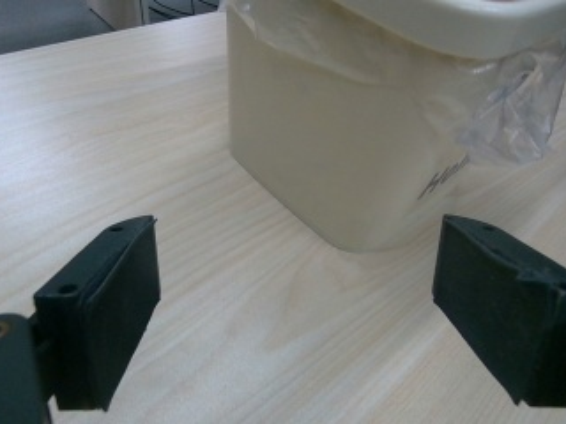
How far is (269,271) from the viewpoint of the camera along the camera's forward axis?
22.3 cm

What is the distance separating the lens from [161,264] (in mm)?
215

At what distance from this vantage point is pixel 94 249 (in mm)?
79

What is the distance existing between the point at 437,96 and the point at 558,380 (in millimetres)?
109

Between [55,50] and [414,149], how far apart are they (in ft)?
1.14

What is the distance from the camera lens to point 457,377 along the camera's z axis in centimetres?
19.8

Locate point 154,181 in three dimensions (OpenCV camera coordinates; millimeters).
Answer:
(-87, -21, 257)

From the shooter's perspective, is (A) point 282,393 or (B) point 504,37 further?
(A) point 282,393

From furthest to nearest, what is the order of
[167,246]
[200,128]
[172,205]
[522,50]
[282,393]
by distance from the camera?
1. [200,128]
2. [172,205]
3. [167,246]
4. [282,393]
5. [522,50]

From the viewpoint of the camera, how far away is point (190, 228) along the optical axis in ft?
0.77

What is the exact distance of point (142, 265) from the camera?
0.291 feet

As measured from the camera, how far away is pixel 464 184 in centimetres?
30.1

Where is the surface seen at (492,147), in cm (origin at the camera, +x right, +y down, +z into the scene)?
(9.5, -3.0, 17.8)

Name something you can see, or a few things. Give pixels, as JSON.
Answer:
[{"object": "clear bag", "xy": [504, 106]}]

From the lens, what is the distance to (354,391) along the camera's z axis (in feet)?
0.61

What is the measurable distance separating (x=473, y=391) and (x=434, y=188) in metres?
0.11

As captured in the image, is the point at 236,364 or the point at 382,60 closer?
the point at 382,60

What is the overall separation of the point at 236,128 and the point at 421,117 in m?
0.13
